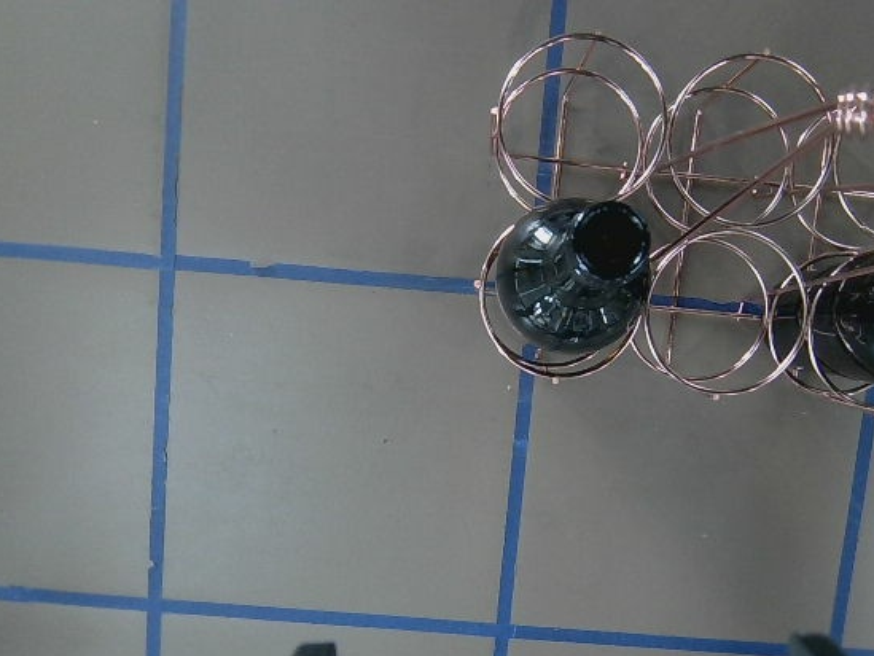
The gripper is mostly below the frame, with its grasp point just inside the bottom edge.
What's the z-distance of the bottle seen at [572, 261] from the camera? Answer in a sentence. The bottle seen at [572, 261] sits 246 millimeters from the camera.
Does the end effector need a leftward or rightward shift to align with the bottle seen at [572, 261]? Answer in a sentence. To line up with the bottle seen at [572, 261], the gripper must shift right.
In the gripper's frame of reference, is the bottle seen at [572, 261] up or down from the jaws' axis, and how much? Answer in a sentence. In the gripper frame, the vertical correction needed to align with the bottle seen at [572, 261] is 91 millimeters up.
